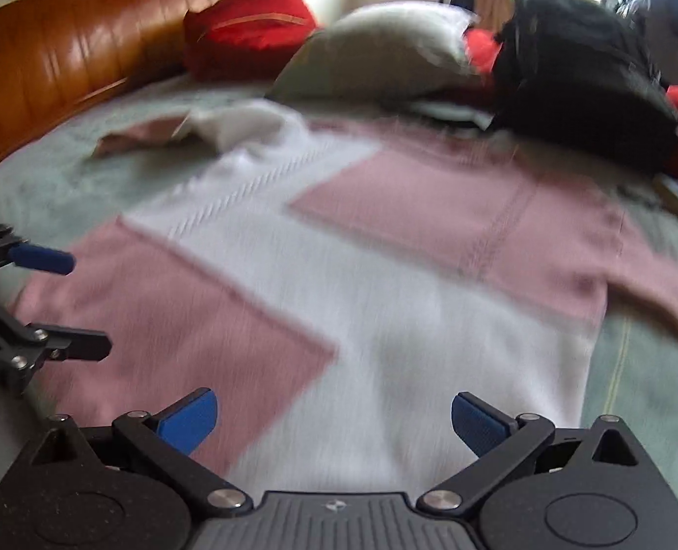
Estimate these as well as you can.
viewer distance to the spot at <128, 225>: 32.4 cm.
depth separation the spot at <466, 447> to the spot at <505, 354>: 4.1 cm.
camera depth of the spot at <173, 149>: 49.3 cm.
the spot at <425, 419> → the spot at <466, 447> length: 2.6 cm.
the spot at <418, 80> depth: 61.5 cm.
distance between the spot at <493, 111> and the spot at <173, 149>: 60.2 cm.
